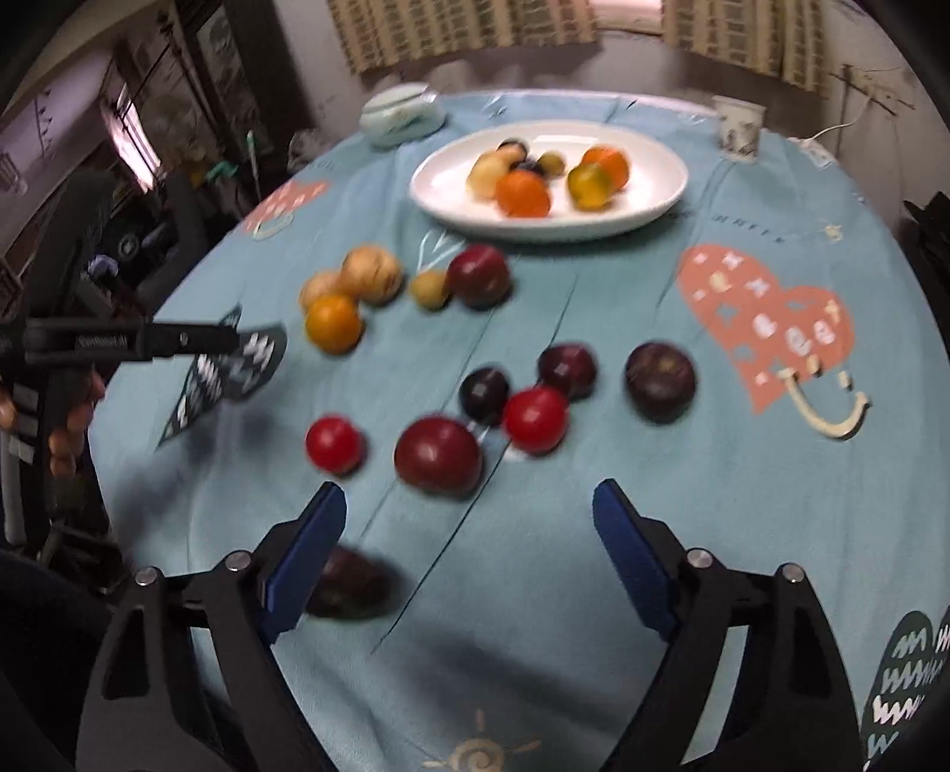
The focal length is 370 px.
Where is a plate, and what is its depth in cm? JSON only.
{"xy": [658, 173], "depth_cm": 26.8}
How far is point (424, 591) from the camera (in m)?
0.147
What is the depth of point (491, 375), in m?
0.176
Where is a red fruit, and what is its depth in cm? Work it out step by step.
Pixel: (535, 419)
Opposite edges: (520, 449), (551, 387)
Apparent span = sqrt((551 - 520)^2 + (449 - 387)^2) = 69 px
Actual span: about 3.2 cm
Distance from the camera = focal length * actual span / apparent span = 370 * 3.2 / 69 = 17.2 cm
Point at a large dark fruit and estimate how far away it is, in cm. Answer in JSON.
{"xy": [661, 376], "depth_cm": 16.2}
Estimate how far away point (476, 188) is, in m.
0.284
